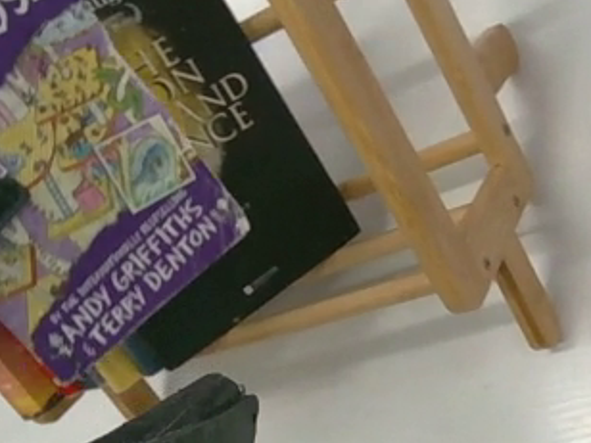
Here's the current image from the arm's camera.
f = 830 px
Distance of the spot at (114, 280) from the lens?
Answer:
The range from the camera to the spot at (114, 280) is 17.6 inches.
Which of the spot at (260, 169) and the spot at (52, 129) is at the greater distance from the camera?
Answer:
Given the spot at (260, 169) and the spot at (52, 129), the farther one from the lens is the spot at (260, 169).
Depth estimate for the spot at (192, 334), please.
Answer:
The distance from the camera to the spot at (192, 334) is 20.3 inches.
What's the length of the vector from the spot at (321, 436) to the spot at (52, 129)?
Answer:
A straight line from the spot at (321, 436) to the spot at (52, 129) would be 10.8 inches long.
